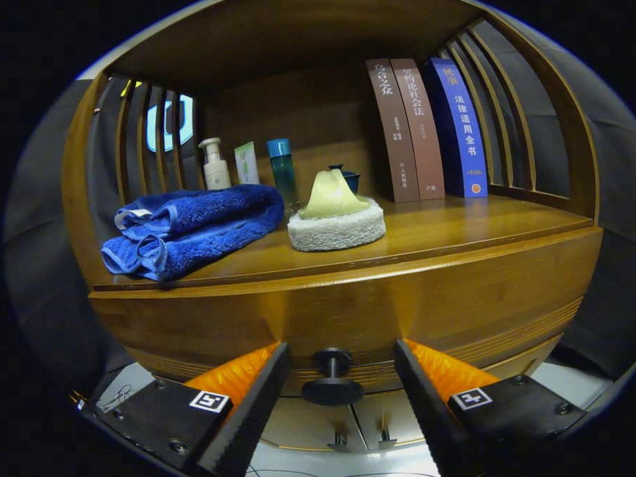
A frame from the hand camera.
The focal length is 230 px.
In three-dimensional space, how far apart are the folded blue towel at x=195, y=229 and the countertop at x=486, y=226, in centimeters?
Answer: Around 24 cm
Quick one: depth of the point at x=228, y=217, in centimeters?
Answer: Around 21 cm
Let me know whether the countertop at x=486, y=226 is farther from the camera than 9.2 cm. Return a boolean.
Answer: True
What's the distance to the point at x=345, y=133 from the camera position, in centimeters?
Answer: Around 42 cm
